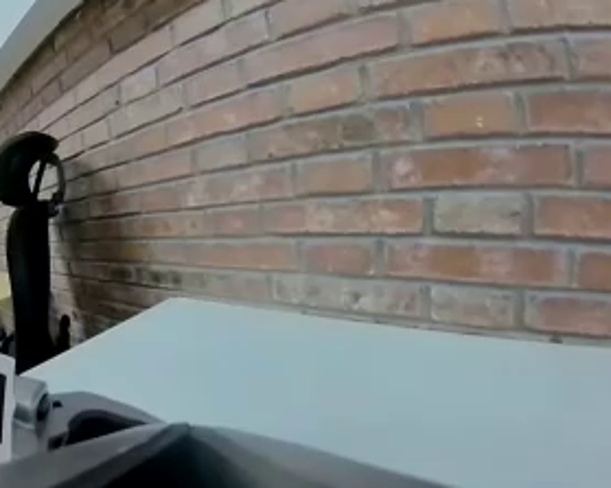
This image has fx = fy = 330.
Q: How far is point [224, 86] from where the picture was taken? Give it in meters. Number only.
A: 0.494
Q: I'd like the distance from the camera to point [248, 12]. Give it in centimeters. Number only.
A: 44.6
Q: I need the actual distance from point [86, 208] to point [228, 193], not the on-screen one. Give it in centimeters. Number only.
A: 45.7
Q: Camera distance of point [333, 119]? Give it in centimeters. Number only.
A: 44.7
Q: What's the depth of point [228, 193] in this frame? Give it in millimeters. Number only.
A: 540
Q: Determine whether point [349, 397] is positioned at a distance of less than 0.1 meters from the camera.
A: no
